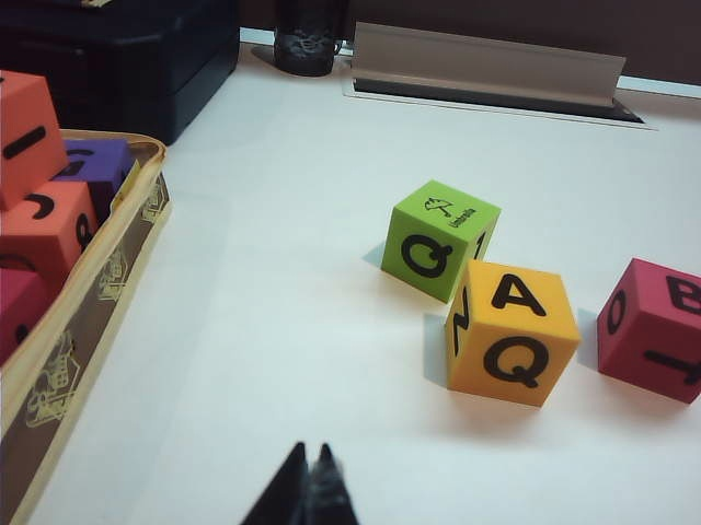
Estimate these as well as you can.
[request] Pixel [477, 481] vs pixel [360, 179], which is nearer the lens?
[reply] pixel [477, 481]
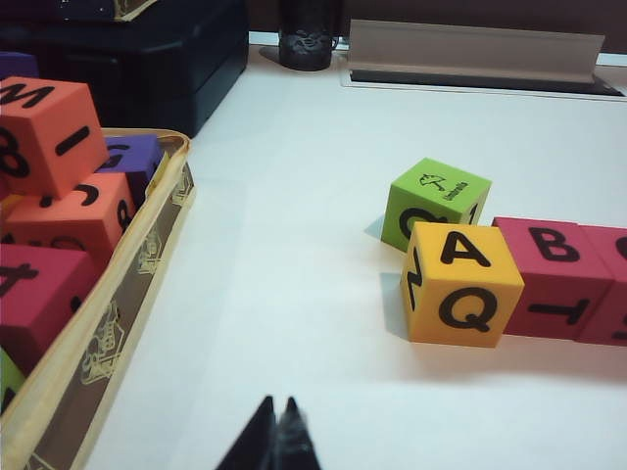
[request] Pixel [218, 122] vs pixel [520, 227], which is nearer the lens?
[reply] pixel [520, 227]
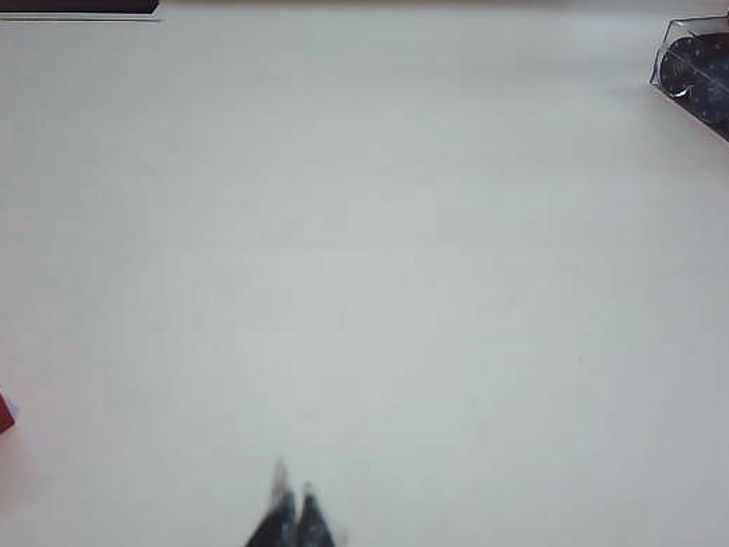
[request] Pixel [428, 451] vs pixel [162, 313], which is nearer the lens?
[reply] pixel [428, 451]
